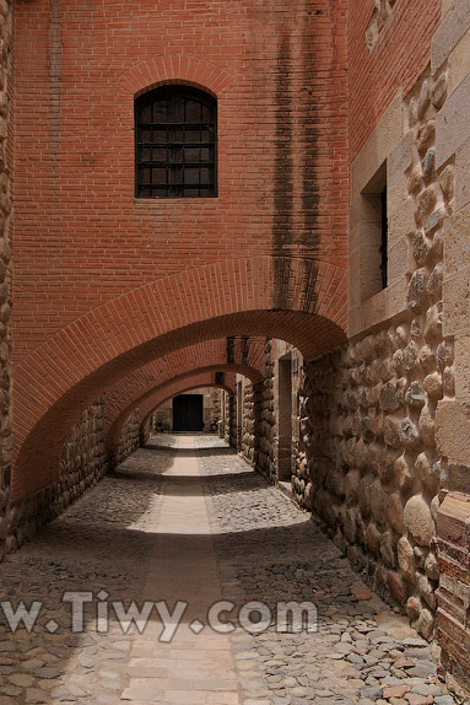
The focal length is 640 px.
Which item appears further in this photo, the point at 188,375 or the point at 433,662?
the point at 188,375

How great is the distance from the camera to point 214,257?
560cm

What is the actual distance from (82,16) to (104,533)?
5105 millimetres

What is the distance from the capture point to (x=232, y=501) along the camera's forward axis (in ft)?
32.1

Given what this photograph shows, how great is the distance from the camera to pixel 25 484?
5.89 meters

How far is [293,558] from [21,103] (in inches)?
184

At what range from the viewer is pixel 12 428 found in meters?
5.48

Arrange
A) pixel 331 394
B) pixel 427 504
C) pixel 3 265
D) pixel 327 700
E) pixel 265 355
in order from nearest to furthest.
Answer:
pixel 327 700
pixel 427 504
pixel 3 265
pixel 331 394
pixel 265 355

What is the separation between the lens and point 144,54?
18.7 feet

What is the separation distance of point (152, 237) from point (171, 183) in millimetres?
620

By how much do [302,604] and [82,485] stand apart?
5.80 m

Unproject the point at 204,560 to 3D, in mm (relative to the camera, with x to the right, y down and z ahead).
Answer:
(-278, 1873, 5787)

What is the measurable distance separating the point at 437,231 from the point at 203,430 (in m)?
31.4

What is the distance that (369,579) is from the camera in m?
4.66

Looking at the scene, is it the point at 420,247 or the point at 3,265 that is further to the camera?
the point at 3,265

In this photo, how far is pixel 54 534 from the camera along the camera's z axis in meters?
6.47

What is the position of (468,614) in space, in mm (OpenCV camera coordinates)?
(1022, 1150, 2860)

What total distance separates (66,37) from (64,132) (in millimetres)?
862

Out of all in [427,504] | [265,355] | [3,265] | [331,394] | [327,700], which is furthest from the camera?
[265,355]

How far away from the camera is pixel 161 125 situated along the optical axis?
5.93 metres

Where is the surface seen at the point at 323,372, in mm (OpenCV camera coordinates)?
(927, 213, 6801)

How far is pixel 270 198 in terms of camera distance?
564cm

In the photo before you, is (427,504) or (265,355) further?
(265,355)
